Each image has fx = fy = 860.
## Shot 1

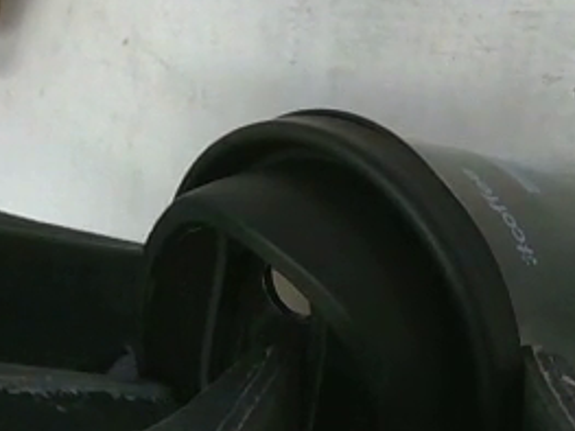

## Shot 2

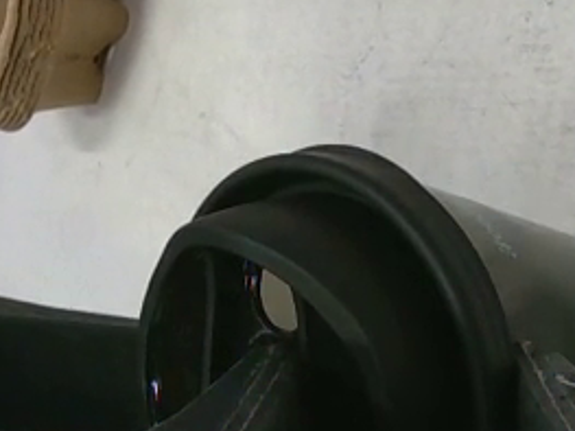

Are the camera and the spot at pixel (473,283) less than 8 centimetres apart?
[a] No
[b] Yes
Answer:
a
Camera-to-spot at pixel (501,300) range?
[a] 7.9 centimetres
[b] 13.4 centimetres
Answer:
b
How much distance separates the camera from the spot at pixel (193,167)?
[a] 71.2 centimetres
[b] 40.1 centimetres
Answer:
b
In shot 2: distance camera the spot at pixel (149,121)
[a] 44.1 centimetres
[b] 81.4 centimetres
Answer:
a
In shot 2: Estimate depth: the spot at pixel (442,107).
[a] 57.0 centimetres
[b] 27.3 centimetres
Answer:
b
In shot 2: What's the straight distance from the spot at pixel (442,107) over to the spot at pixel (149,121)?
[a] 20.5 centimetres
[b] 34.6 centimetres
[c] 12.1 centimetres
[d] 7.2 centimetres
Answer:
a
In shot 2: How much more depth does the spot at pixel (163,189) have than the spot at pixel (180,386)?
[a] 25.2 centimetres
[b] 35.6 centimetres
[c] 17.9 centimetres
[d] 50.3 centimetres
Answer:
a
